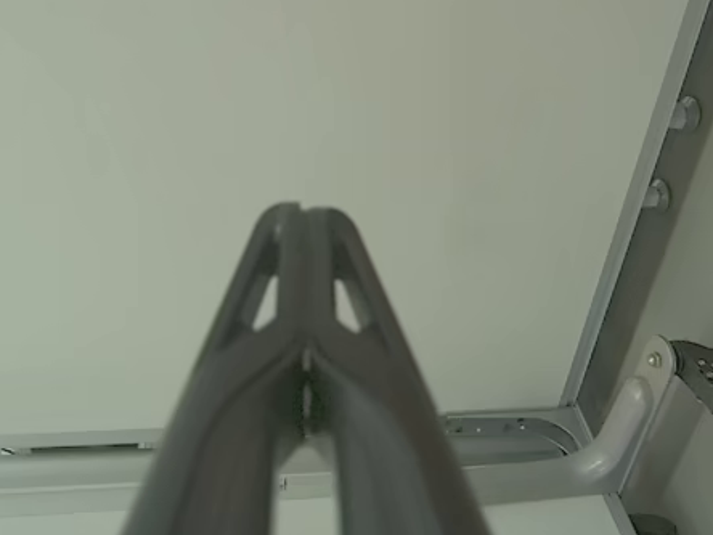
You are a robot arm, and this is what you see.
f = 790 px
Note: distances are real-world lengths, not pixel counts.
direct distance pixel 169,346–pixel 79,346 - 9.5 cm
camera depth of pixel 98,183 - 71.3 cm
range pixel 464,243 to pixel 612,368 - 31.4 cm
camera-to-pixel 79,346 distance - 83.0 cm
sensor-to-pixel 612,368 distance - 102.6 cm
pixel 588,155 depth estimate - 78.8 cm
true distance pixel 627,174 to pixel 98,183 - 51.9 cm
